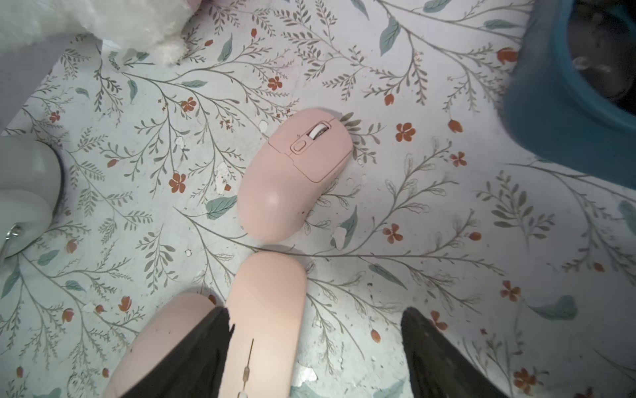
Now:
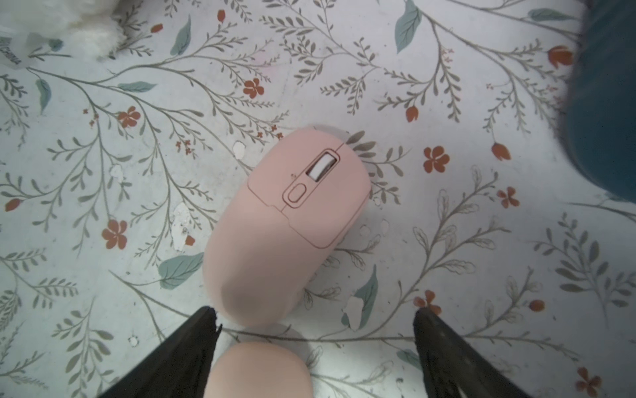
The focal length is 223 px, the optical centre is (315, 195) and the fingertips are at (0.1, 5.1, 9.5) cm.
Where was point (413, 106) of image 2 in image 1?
[390, 94]
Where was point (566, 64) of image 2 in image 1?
[511, 61]
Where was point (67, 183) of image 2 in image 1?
[146, 149]
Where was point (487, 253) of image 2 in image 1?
[440, 198]
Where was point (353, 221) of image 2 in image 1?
[339, 167]
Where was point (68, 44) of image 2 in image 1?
[152, 55]
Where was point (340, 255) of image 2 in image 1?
[331, 198]
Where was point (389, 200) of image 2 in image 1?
[368, 161]
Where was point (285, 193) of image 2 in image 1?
[292, 145]
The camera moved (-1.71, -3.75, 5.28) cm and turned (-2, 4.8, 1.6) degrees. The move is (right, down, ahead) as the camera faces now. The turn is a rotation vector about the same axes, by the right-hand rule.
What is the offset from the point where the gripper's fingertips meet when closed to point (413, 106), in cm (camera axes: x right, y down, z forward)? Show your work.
Match in image 1: (390, 94)
Lens distortion: small
Corrected for the turn = (390, 94) rotated by (2, -4.8, -1.6) degrees = (368, 85)
Parallax in x = 368 - 413 = -45 px
Pixels from centre = 368 - 315 = 53 px
Depth = (focal length * move right - pixels from centre * move ahead) / parallax = (223 * (-1.71) - 53 * 5.28) / (-45) = (-381.33 - 279.84) / (-45) = -661.17 / (-45) = 14.7 cm
Right of the camera ≈ 6.5 cm
Down from the camera ≈ -5.5 cm
From the fingertips = (right, down, depth) - fingertips = (6.5, -5.5, 14.7) - (0.1, 5.1, 9.5) = (6.4, -10.6, 5.2) cm
Would the fingertips close on that exact spot? no
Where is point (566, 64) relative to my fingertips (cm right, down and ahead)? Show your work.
Match in image 1: (511, 61)
Lens distortion: small
Corrected for the turn = (511, 61) rotated by (2, -4.8, -1.6) degrees = (480, 55)
Parallax in x = 480 - 566 = -86 px
Pixels from centre = 480 - 315 = 165 px
Depth = (focal length * move right - pixels from centre * move ahead) / parallax = (223 * (-1.71) - 165 * 5.28) / (-86) = (-381.33 - 871.2) / (-86) = -1252.53 / (-86) = 14.6 cm
Right of the camera ≈ 16.5 cm
Down from the camera ≈ -8.0 cm
From the fingertips = (right, down, depth) - fingertips = (16.5, -8.0, 14.6) - (0.1, 5.1, 9.5) = (16.4, -13.1, 5.1) cm
Would the fingertips close on that exact spot? no
